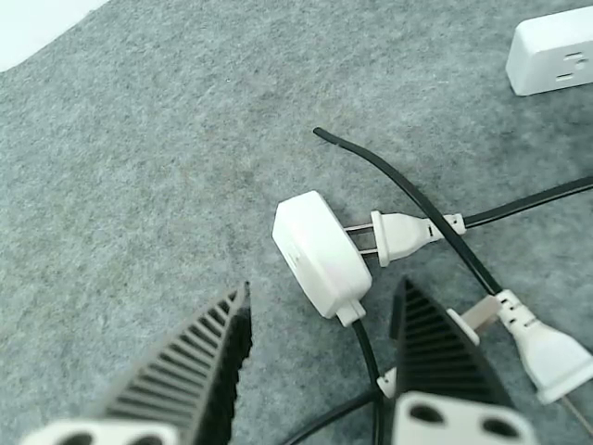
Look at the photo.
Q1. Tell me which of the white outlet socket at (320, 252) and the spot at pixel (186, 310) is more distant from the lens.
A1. the spot at pixel (186, 310)

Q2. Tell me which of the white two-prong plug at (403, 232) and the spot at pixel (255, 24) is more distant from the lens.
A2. the spot at pixel (255, 24)

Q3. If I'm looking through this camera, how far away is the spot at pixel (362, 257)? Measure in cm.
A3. 19 centimeters

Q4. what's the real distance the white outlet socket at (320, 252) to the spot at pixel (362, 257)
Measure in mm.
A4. 29 millimeters

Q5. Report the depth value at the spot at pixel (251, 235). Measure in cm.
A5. 22 centimeters

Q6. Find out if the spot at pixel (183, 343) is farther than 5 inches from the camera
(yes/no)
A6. no

